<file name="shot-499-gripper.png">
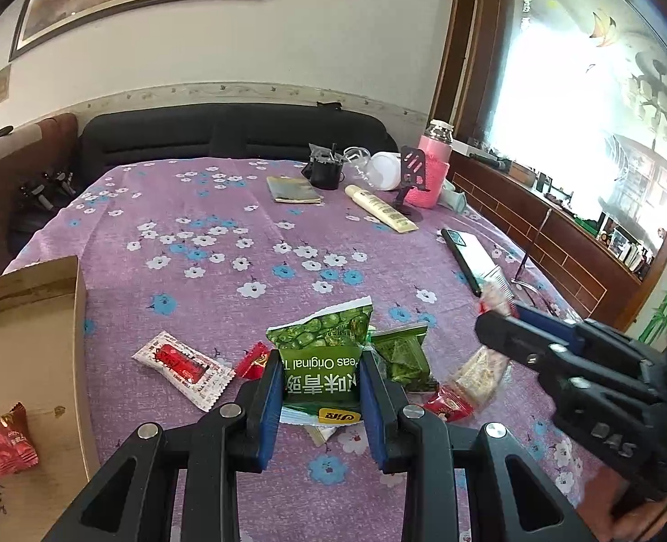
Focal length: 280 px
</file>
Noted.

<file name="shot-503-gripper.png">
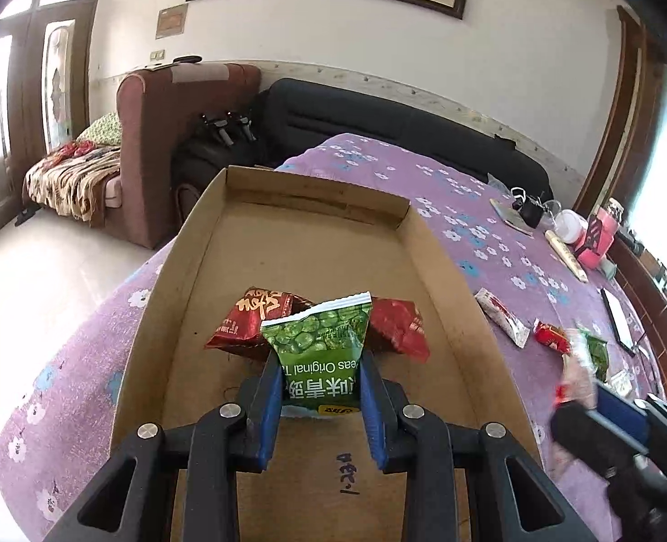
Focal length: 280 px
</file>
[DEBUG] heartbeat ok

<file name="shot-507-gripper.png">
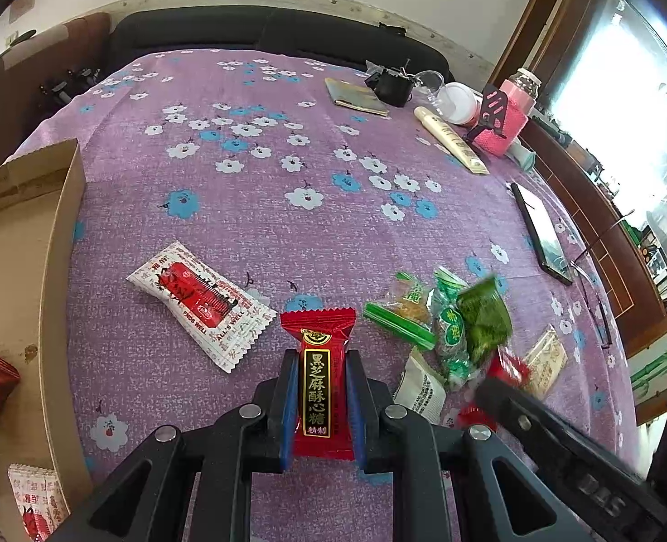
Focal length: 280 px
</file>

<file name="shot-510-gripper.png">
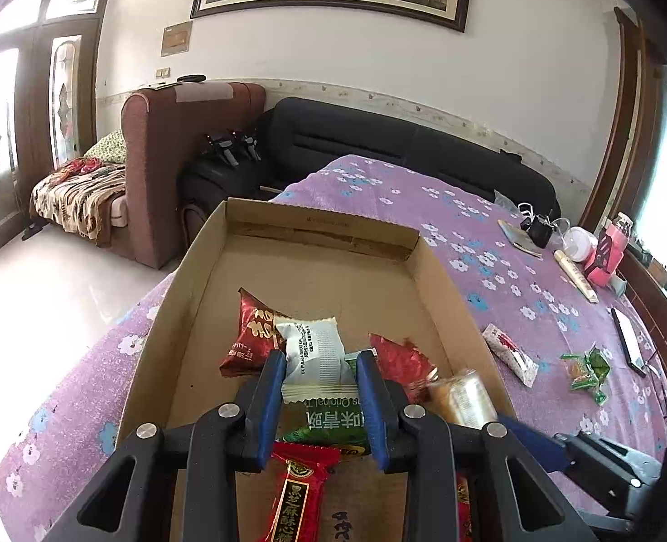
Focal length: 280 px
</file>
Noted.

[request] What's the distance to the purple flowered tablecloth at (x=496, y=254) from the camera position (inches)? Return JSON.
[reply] {"estimate_in": 15.3}
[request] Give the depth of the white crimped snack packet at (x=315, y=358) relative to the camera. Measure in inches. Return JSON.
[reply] {"estimate_in": 4.5}
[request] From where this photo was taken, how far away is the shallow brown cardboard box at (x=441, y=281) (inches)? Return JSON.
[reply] {"estimate_in": 9.2}
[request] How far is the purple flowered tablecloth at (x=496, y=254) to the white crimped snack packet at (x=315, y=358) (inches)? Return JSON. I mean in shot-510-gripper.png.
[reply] {"estimate_in": 15.3}
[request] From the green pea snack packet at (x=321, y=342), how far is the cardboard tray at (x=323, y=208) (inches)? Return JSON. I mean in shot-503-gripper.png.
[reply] {"estimate_in": 7.9}
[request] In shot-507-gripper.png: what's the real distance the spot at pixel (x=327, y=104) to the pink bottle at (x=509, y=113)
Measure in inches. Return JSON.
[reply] {"estimate_in": 12.3}
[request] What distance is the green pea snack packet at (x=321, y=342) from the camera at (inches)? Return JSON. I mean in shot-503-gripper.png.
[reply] {"estimate_in": 4.3}
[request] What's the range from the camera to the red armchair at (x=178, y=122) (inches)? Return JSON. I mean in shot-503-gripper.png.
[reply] {"estimate_in": 38.1}
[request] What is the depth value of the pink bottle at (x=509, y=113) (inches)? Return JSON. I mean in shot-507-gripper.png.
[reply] {"estimate_in": 13.6}
